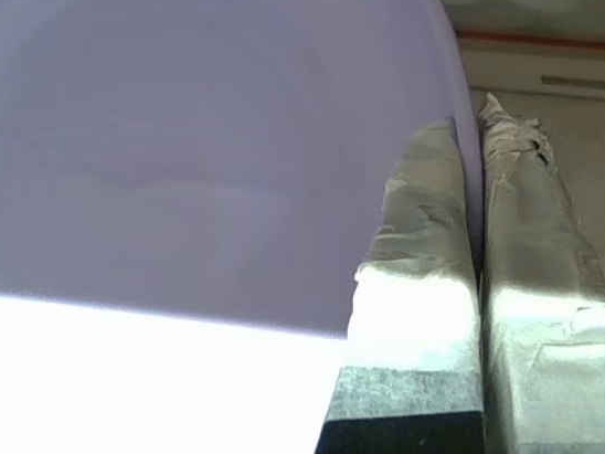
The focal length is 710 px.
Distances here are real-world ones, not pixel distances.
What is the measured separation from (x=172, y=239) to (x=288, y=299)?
0.04 m

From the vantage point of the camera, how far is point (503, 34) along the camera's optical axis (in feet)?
1.82

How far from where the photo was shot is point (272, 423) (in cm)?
16.0

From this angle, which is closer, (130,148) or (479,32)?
(130,148)

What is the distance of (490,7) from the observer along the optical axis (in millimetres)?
513

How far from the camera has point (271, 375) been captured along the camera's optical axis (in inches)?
6.38

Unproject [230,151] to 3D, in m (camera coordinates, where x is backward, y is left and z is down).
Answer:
(-0.171, 0.016, -0.018)

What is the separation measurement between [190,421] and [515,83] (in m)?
0.49

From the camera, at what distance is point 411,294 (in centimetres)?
9.0

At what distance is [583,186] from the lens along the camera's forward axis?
2.059 feet

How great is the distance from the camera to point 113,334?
0.604 feet

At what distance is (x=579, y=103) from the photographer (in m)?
0.63

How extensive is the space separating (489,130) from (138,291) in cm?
10.1

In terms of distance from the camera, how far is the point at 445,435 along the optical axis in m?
0.07

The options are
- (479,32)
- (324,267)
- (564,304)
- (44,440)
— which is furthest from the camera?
(479,32)

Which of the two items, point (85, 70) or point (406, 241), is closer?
point (406, 241)

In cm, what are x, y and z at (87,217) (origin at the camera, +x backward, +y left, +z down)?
(-18.9, 5.3, -0.3)

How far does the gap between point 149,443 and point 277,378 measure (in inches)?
1.47

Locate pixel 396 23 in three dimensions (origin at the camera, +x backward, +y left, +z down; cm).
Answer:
(-13.4, -1.8, -3.9)

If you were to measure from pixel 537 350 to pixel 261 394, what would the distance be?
0.306 feet

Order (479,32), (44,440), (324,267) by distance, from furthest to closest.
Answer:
(479,32)
(44,440)
(324,267)

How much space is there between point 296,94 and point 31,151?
0.08 metres

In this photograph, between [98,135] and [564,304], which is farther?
[98,135]
